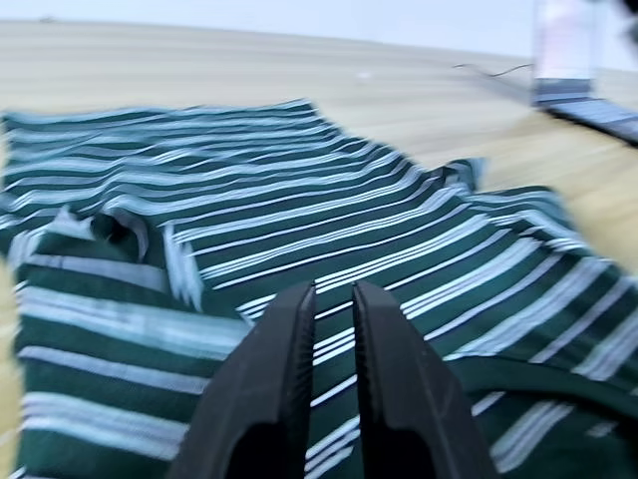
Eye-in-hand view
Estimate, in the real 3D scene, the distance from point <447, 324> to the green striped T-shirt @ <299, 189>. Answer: 5.7 inches
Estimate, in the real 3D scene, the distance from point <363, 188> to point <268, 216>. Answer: 3.5 inches
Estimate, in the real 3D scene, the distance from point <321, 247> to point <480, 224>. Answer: 5.1 inches
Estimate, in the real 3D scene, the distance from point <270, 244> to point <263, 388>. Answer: 5.4 inches
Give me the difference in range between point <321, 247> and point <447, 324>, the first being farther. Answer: 1.2 inches
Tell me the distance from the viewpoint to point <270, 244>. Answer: 7.4 inches
